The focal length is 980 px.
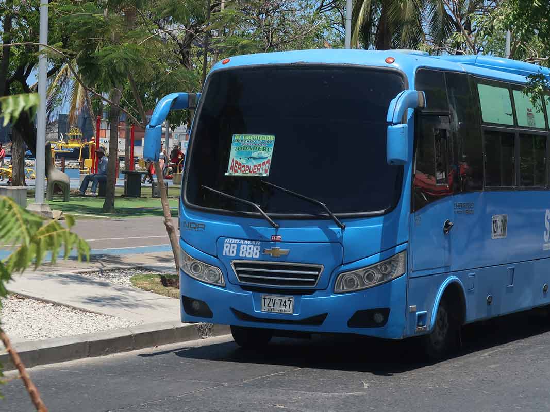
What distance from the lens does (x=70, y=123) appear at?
4305 centimetres

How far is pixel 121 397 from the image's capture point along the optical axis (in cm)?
764

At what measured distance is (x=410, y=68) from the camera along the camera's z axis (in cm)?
907

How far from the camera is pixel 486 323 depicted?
514 inches

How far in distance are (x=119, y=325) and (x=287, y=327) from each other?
2.39m

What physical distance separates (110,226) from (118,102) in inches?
209

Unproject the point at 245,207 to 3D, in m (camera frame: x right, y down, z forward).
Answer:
(-0.28, 0.01, 9.11)

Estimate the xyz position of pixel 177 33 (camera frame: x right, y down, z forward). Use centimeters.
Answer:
(-242, -429, 2440)

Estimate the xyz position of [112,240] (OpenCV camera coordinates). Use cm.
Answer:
(-327, 69, 1974)

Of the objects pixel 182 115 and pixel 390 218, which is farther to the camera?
pixel 182 115

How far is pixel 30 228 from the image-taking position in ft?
7.63

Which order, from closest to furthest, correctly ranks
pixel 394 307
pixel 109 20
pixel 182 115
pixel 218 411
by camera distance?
pixel 218 411, pixel 394 307, pixel 109 20, pixel 182 115

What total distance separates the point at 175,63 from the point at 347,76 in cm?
689

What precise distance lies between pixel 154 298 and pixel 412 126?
4.93 m

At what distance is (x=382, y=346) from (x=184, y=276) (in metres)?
2.54

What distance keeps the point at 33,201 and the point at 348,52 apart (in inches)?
622

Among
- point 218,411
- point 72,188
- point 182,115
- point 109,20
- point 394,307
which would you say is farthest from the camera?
point 72,188

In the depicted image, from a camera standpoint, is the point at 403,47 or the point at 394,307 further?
the point at 403,47

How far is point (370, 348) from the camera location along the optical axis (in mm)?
10580

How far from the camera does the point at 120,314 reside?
11.2 m

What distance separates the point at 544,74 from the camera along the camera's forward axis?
12138 mm

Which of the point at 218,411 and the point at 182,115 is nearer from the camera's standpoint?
the point at 218,411

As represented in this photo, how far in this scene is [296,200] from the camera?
892 centimetres
